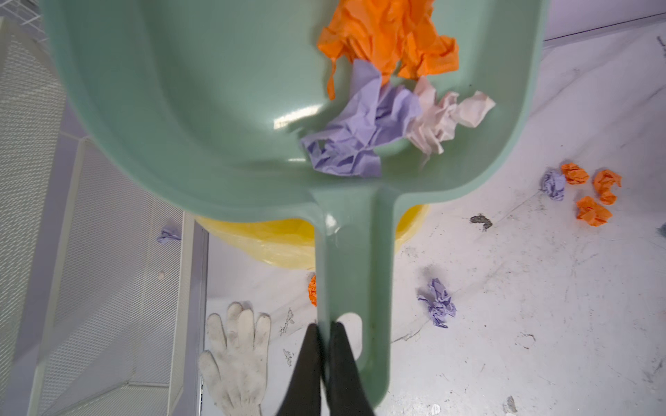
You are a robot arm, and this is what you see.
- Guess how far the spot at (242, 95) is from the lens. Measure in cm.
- The depth is 9 cm.
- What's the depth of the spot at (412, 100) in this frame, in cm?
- Estimated at 10 cm.
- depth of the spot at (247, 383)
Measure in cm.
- 42 cm from the camera.
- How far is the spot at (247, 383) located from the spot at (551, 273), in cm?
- About 53 cm, straight-line.
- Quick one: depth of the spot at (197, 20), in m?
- Depth: 0.08 m.
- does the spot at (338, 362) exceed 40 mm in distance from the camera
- Yep.
